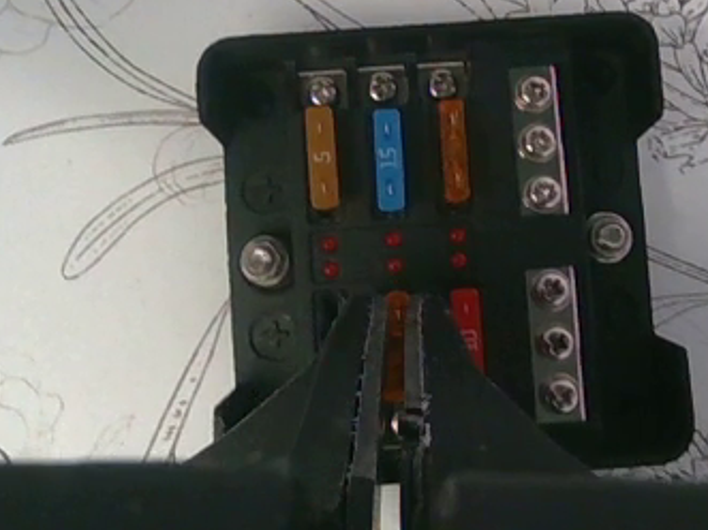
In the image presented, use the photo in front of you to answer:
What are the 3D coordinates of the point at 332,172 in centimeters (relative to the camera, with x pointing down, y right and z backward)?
(-1.8, -0.4, -16.0)

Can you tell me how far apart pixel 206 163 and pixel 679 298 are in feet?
0.363

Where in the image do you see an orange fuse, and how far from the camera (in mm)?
(398, 336), 121 mm

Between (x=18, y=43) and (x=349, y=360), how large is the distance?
0.132m

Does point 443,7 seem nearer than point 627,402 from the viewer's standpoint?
No

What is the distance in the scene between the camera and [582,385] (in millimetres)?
157

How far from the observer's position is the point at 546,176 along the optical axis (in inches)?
6.22

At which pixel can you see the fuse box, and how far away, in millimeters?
[441, 244], 160 millimeters

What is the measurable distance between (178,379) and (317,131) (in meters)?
0.068

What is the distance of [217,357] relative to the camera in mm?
191

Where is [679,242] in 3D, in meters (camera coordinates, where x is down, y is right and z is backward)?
(-0.005, 0.073, -0.185)

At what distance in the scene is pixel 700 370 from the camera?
0.184m

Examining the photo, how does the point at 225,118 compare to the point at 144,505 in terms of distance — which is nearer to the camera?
the point at 144,505

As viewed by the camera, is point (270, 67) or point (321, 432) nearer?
point (321, 432)

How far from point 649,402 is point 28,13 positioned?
0.161m

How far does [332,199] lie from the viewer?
0.525ft

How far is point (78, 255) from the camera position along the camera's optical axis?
0.194 m

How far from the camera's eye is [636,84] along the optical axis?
6.19 inches

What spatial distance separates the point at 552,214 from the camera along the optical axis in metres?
0.158
